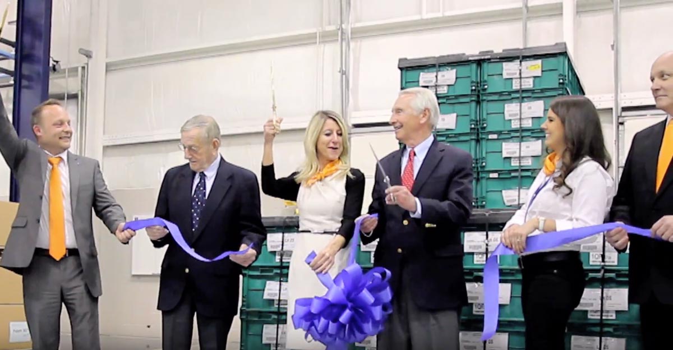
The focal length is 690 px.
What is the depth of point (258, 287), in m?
4.207
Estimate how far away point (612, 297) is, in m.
3.324
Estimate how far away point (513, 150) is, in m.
3.828
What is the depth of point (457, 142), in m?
3.924
